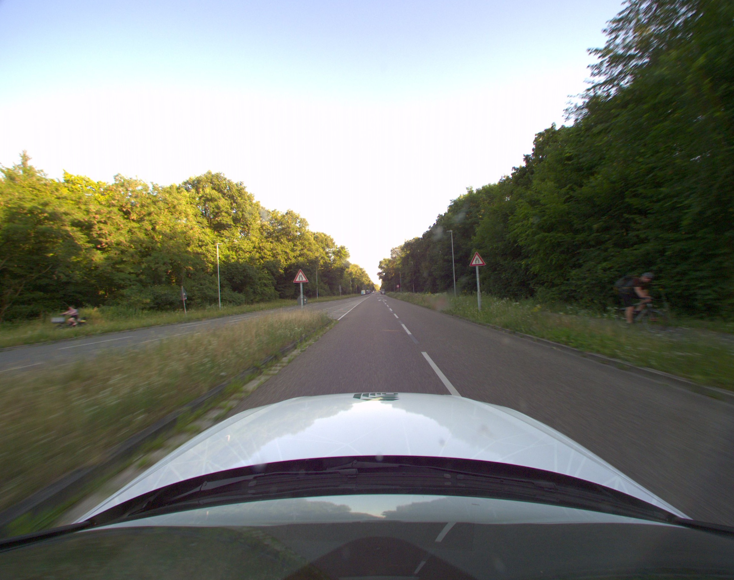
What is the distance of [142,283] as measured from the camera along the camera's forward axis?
1157 inches

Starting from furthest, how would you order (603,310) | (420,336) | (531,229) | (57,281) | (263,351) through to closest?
1. (57,281)
2. (531,229)
3. (603,310)
4. (420,336)
5. (263,351)

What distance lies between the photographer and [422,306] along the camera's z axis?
2639 centimetres

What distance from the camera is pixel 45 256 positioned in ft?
83.2

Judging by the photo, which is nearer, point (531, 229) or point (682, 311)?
point (682, 311)

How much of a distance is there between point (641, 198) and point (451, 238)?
83.0 feet

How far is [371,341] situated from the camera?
8375mm

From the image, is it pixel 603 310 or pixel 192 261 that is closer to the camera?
pixel 603 310

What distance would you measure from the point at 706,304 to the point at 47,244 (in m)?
48.7

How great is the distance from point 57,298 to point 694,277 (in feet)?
146

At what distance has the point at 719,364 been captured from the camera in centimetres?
414

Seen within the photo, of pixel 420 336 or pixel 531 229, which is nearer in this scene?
pixel 420 336

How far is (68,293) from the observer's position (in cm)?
2647

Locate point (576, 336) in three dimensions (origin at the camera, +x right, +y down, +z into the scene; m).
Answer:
(5.10, 1.19, 6.87)

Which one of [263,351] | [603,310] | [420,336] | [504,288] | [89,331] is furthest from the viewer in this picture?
[504,288]

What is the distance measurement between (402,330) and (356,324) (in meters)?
3.15

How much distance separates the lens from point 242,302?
4305 cm

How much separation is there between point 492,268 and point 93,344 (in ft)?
81.7

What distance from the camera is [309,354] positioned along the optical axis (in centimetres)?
683

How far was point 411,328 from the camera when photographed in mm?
11419

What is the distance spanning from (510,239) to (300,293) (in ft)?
169

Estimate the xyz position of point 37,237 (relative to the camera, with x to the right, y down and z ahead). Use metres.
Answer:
(-36.31, -5.47, 29.80)

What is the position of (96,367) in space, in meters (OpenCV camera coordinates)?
(-4.56, 1.29, 4.54)
